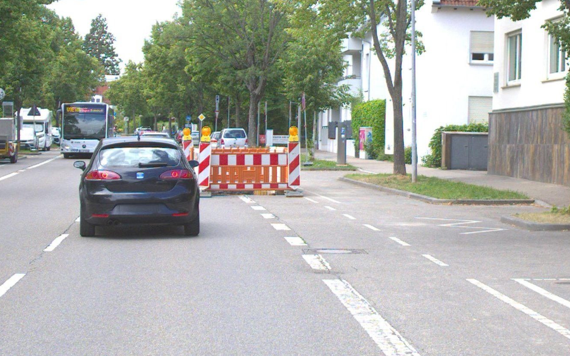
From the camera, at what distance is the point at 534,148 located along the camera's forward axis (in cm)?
4155

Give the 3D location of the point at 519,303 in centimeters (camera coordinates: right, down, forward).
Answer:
(214, 114, 1347)

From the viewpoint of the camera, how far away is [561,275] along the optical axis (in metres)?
16.2

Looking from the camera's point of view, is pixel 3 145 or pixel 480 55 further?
pixel 3 145

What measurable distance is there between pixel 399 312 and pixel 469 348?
2.15m

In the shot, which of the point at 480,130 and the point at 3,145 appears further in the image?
the point at 3,145

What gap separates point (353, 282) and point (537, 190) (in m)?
20.9

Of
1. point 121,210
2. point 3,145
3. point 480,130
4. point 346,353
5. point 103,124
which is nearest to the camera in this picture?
point 346,353

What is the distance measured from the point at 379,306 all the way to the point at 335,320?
104 cm

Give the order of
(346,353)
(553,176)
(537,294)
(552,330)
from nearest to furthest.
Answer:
1. (346,353)
2. (552,330)
3. (537,294)
4. (553,176)

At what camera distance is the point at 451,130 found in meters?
58.3

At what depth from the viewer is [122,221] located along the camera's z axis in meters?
19.9

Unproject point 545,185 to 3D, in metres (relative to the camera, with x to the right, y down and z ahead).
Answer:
(6.59, 0.20, 37.46)

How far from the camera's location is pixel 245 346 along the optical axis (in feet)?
35.0

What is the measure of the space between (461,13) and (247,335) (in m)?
50.9

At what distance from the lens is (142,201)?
66.2 ft

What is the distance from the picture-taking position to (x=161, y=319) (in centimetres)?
1203

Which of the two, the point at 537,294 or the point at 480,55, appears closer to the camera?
the point at 537,294

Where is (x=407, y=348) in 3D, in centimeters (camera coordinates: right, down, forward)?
(88, 122, 1062)

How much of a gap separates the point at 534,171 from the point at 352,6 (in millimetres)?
6878

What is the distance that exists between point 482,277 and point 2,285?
16.5 feet

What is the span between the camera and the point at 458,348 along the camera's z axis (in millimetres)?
10667

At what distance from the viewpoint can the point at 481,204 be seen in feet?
103
